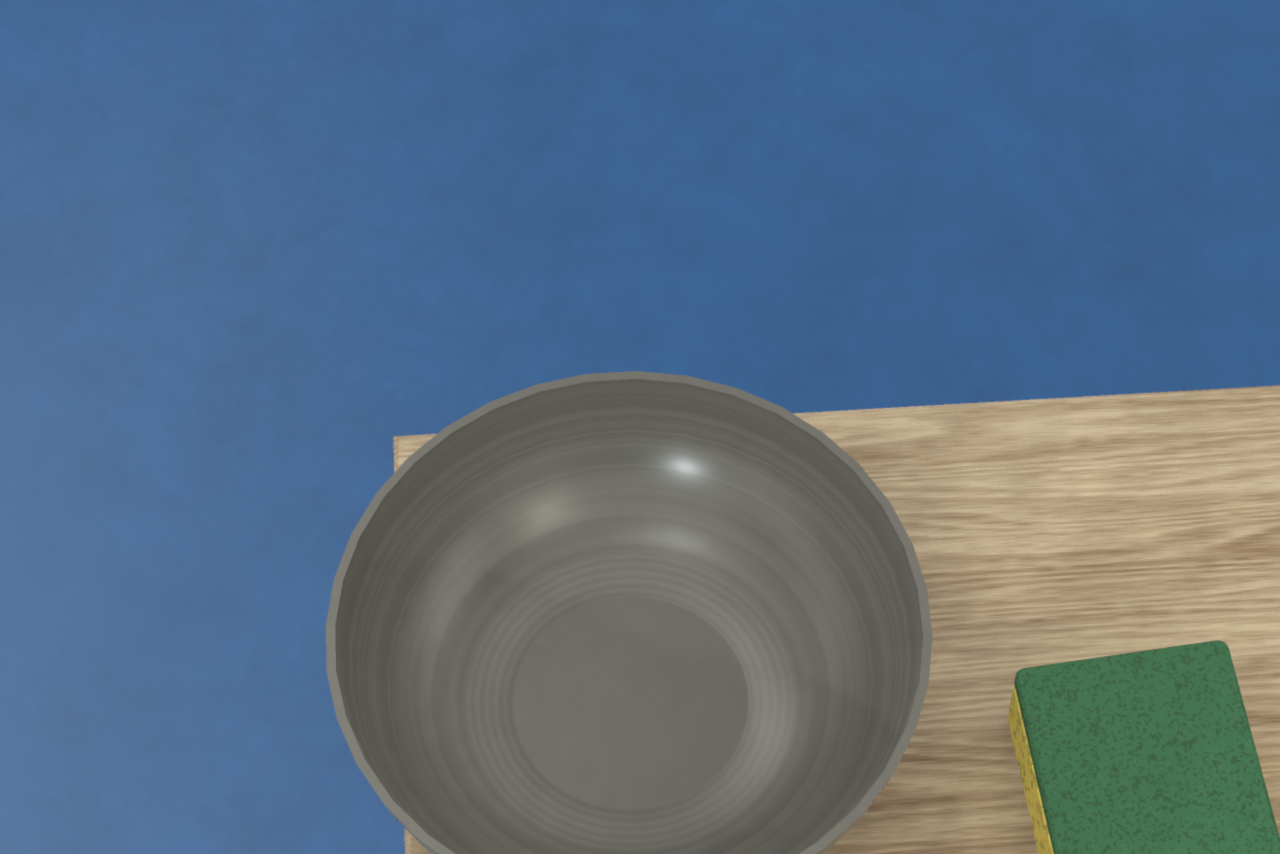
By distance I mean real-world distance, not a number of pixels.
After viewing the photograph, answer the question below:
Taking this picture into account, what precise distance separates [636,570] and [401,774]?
11.7cm

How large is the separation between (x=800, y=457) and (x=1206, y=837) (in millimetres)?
184

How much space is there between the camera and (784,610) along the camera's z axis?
1.167m

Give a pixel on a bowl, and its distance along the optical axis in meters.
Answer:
(629,627), 1.171 meters

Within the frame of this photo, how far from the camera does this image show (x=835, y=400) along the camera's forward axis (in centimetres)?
207.4

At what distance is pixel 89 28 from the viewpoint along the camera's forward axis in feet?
7.285

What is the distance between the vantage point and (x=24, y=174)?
2.164 meters

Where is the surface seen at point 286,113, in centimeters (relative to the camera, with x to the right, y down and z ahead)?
(-22.2, -19.7, 218.5)

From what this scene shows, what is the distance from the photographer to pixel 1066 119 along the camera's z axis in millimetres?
2176

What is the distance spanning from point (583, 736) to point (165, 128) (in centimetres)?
110.6

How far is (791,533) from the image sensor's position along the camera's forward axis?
1.168 m

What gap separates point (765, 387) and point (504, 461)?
0.918 m

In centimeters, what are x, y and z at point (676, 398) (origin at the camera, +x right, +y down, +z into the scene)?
(1.2, -1.0, 116.4)

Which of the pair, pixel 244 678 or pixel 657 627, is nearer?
pixel 657 627

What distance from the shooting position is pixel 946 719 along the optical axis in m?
1.158

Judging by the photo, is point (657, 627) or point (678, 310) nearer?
point (657, 627)

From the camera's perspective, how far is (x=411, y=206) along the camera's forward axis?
7.048ft

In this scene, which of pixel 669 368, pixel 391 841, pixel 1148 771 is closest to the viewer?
pixel 1148 771
